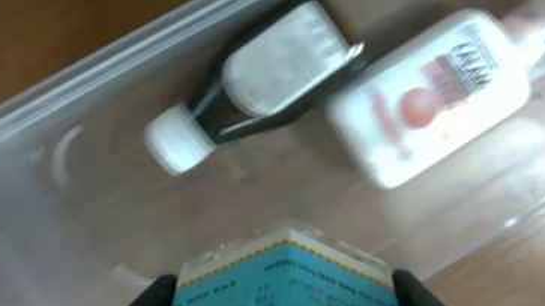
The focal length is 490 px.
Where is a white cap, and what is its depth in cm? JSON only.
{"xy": [179, 144], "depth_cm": 23.6}
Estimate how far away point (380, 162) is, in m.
0.26
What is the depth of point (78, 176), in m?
0.27
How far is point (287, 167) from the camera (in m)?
0.28
